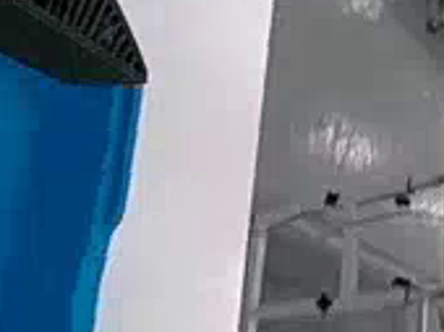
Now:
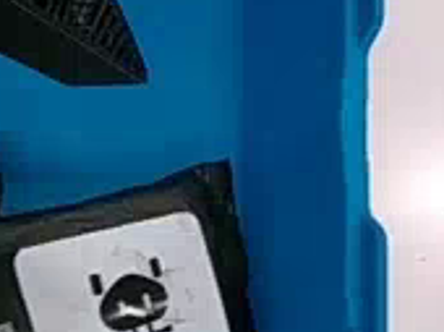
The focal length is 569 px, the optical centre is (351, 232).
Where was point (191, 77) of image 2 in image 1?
out of view
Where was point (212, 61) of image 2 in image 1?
out of view
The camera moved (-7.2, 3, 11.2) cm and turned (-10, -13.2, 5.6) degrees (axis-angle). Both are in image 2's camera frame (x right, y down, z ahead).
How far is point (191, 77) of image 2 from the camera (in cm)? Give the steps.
Match in image 1: out of view, so can't triangulate
Depth by eye ~ 25.6 cm
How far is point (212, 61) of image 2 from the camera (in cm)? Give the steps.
Match in image 1: out of view, so can't triangulate
Depth by eye ~ 26.4 cm
